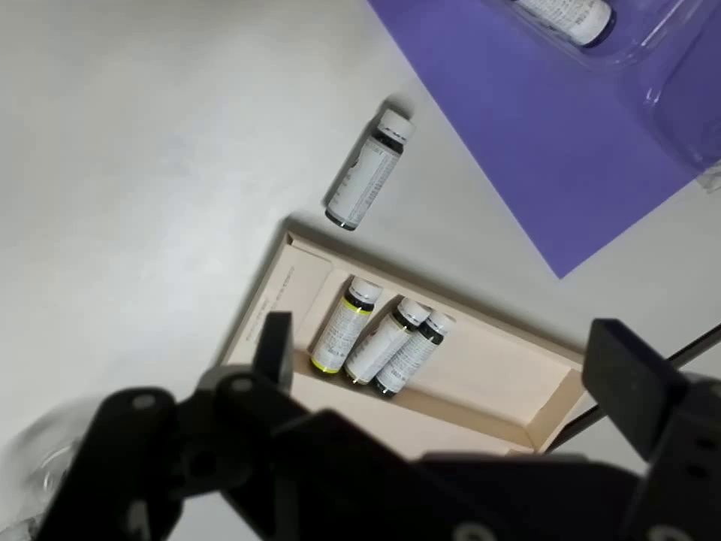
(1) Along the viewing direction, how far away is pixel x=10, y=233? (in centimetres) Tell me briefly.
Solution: Around 33.4 cm.
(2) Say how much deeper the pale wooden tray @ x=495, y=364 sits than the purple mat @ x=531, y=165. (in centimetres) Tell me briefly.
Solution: Just about 7.0 cm.
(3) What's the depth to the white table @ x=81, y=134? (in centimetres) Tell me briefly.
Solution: 31.9 cm.
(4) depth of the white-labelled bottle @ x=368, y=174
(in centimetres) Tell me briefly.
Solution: Depth: 34.5 cm.
